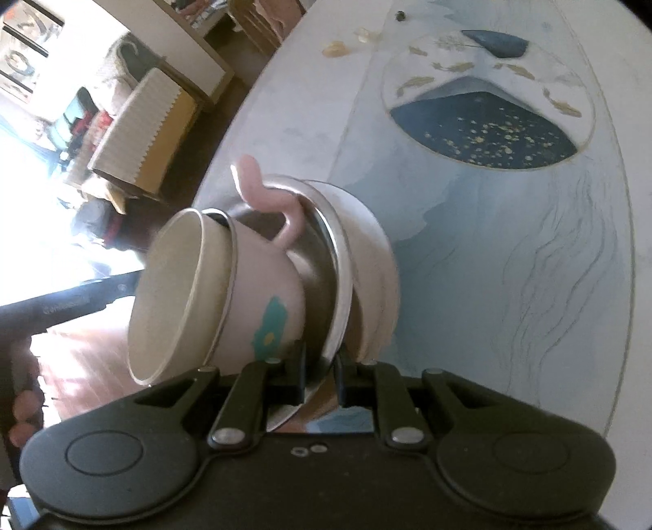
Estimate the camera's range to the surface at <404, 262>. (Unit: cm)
23.5 cm.
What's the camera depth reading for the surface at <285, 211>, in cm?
17.0 cm.
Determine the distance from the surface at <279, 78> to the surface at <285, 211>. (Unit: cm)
34.1 cm.
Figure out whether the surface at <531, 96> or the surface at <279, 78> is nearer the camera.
The surface at <531, 96>.
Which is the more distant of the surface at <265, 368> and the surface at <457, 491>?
The surface at <265, 368>.
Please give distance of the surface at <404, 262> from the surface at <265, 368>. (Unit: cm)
17.0 cm.
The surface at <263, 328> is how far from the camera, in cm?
13.1 cm.
